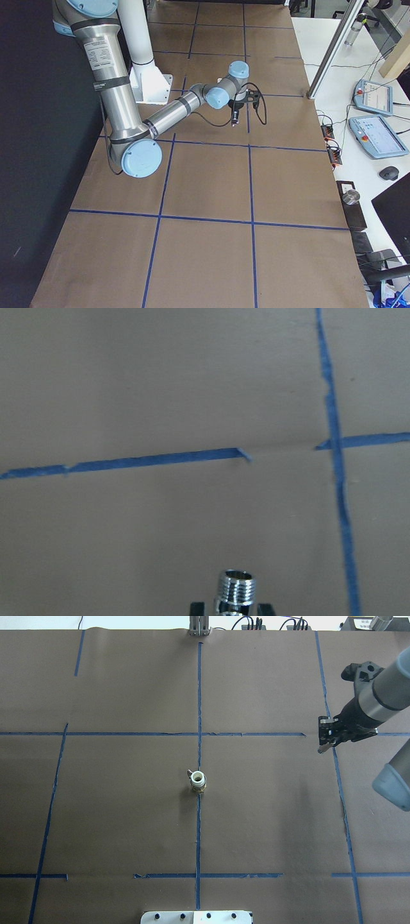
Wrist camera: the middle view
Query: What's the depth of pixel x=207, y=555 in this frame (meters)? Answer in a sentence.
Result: Pixel x=207, y=555 is at a depth of 0.291 meters.
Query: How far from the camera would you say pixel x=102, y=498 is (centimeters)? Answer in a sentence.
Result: The estimated depth of pixel x=102, y=498 from the camera is 30.5 centimeters.
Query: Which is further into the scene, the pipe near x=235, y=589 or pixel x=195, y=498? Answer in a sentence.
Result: Of the pipe near x=235, y=589 and pixel x=195, y=498, the more remote from the camera is pixel x=195, y=498.
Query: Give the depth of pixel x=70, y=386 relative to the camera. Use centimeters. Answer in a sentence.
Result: The z-distance from the camera to pixel x=70, y=386 is 31.3 centimeters.
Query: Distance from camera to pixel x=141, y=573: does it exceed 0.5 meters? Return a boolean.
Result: false
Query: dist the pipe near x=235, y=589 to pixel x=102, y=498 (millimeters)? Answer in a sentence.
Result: Measured point to point, the pipe near x=235, y=589 and pixel x=102, y=498 are 201 millimeters apart.
